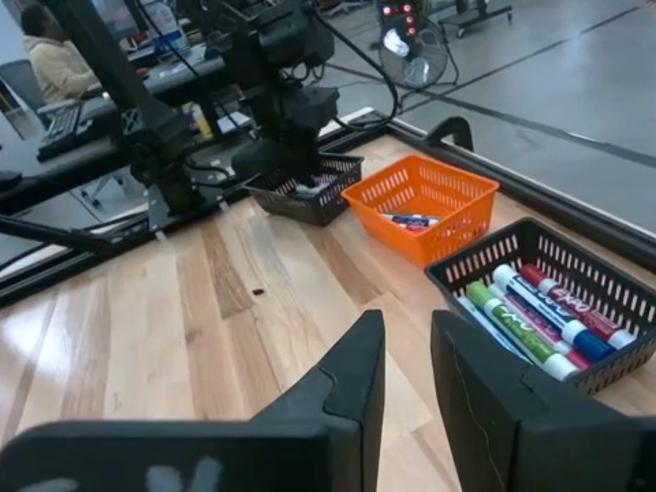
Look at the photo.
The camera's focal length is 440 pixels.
Hey, which is nearer the camera, the surface at (56, 269) or the surface at (278, 313)?
Answer:
Between the surface at (56, 269) and the surface at (278, 313), the one more in the foreground is the surface at (278, 313).
Let me know the depth of the surface at (325, 93). (Unit: millimeters)
Answer:
The camera is separated from the surface at (325, 93) by 543 mm.
Calculate the distance from the surface at (458, 22) to the surface at (627, 391). (Unit: millimeters)
Answer:
Between the surface at (458, 22) and the surface at (627, 391), the distance is 4790 mm.
